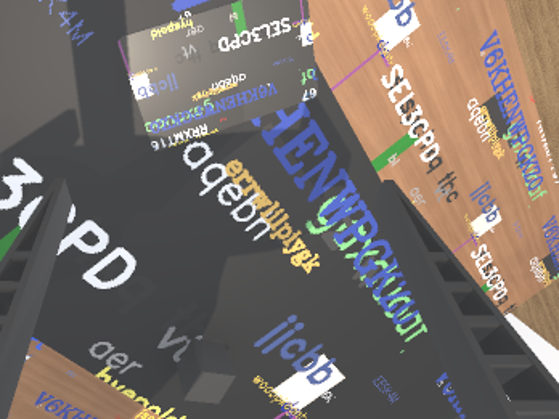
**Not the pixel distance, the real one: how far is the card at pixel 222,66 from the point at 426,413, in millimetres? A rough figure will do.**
369mm.

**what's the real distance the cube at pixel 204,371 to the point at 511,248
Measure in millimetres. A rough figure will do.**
236mm.

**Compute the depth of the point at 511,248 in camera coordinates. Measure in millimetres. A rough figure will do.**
326mm.

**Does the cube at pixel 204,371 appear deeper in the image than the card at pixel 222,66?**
Yes.

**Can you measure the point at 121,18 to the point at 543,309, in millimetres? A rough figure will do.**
2278mm.

